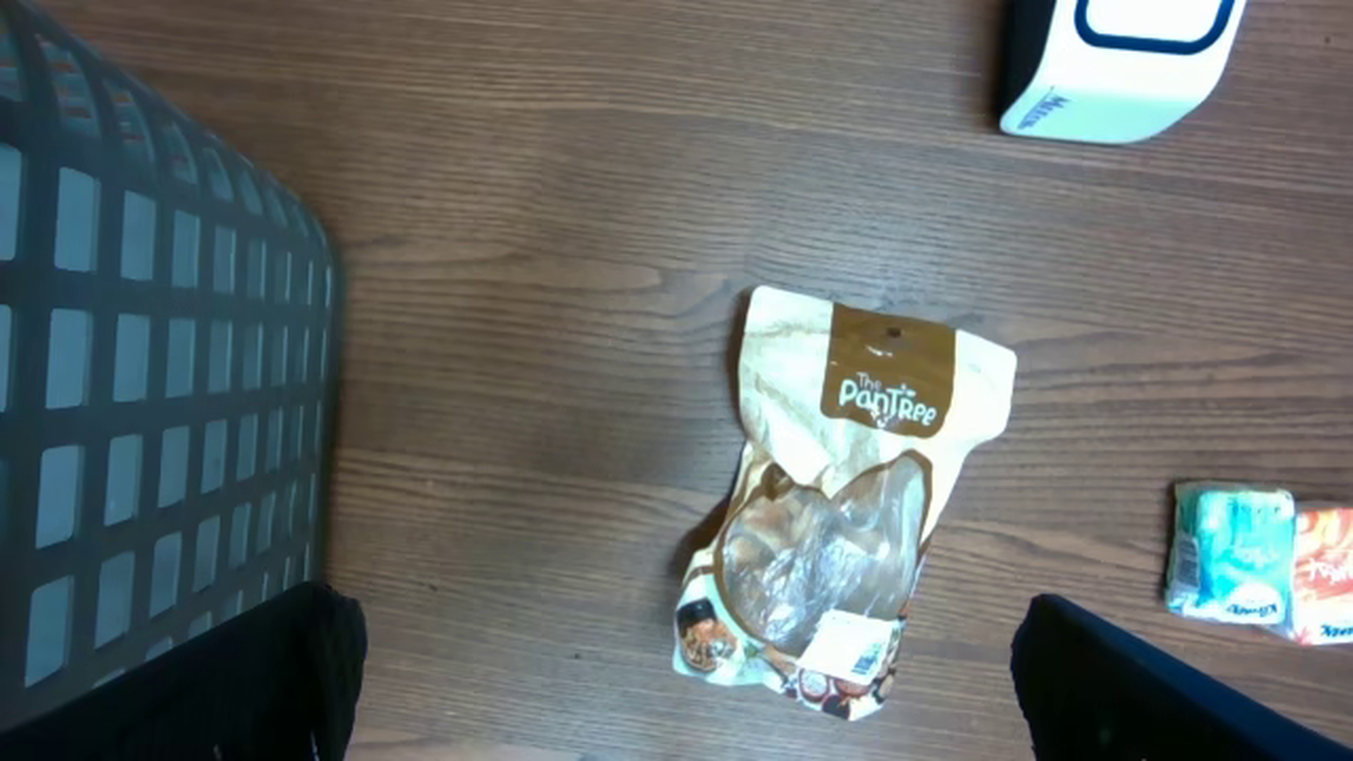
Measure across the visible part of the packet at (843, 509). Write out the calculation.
Actual size ≈ 21.3 cm
Endpoints: (798, 700), (889, 318)
Apparent size = √((889 - 798)² + (700 - 318)²) = 393 px
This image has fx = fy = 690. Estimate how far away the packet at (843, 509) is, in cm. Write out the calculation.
Distance = focal length × actual size / apparent size = 690 × 21.3 / 393 = 37.4 cm
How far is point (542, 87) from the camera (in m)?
0.390
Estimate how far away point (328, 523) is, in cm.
39.4
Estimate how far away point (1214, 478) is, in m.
0.402
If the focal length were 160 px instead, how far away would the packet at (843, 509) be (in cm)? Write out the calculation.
Distance = focal length × actual size / apparent size = 160 × 21.3 / 393 = 8.7 cm
